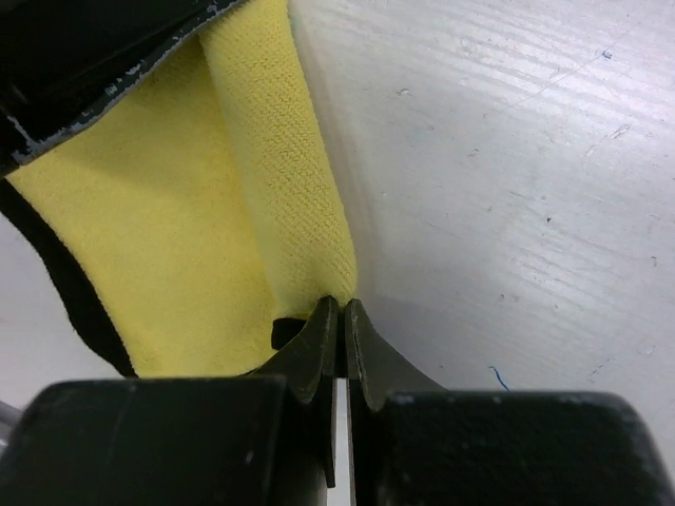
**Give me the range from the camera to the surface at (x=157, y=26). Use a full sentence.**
The distance between the lens and the surface at (x=157, y=26) is 10.1 centimetres.

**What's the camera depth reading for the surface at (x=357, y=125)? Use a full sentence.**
The picture puts the surface at (x=357, y=125) at a depth of 13.7 centimetres.

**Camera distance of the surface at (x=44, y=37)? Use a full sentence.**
The picture puts the surface at (x=44, y=37) at a depth of 8.7 centimetres.

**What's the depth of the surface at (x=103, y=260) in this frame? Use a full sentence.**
The estimated depth of the surface at (x=103, y=260) from the camera is 16.7 centimetres.

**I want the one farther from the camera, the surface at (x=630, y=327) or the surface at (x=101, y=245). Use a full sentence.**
Of the surface at (x=630, y=327) and the surface at (x=101, y=245), the camera is farther from the surface at (x=101, y=245).

